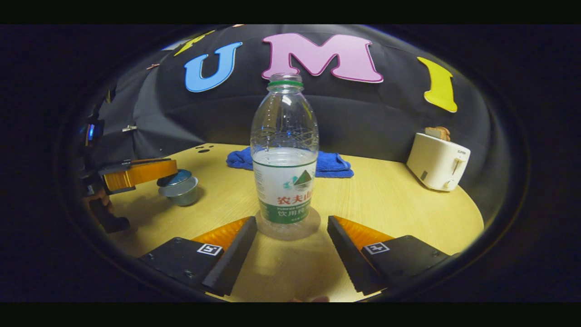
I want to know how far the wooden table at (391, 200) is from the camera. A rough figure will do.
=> Roughly 9 inches from the viewpoint.
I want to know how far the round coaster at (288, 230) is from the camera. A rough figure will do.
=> Roughly 7 inches from the viewpoint.
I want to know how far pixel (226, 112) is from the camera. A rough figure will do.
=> Roughly 20 inches from the viewpoint.
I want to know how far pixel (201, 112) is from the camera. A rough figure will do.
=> Roughly 18 inches from the viewpoint.
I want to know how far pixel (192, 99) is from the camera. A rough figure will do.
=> Roughly 15 inches from the viewpoint.
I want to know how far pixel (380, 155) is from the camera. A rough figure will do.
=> Roughly 19 inches from the viewpoint.
